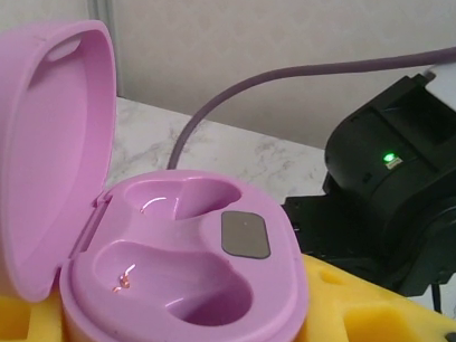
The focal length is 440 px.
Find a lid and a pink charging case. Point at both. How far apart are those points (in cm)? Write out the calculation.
Lid: at (32, 115), depth ≈ 8.0 cm
Pink charging case: at (177, 271), depth ≈ 7.6 cm
Difference in the image plane ≈ 3.8 cm
Depth difference = 8.0 − 7.6 = 0.4 cm
Straight-line distance = √(difference in the image plane² + depth difference²) = √(3.8² + 0.4²) = 3.8 cm
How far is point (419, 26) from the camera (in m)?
0.614
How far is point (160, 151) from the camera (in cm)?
71.5
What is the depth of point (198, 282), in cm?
7.4
